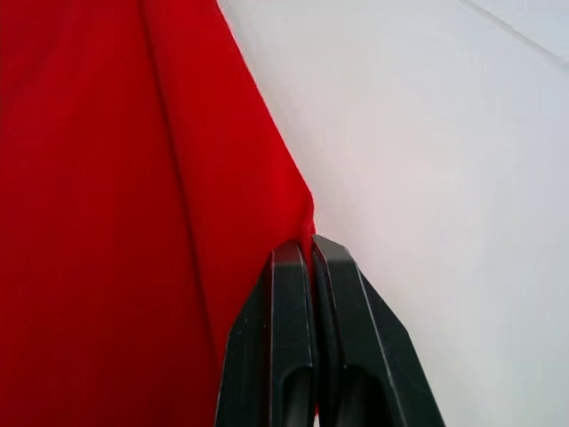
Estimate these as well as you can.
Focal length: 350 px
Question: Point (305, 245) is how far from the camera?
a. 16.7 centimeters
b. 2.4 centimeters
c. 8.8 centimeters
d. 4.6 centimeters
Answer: c

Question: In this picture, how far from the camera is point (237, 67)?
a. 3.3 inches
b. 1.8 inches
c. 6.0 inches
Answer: c

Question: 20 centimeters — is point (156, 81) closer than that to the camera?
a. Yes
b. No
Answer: a

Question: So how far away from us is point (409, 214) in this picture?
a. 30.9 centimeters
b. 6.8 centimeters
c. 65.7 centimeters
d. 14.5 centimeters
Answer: d

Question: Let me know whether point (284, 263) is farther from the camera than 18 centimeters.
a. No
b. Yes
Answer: a

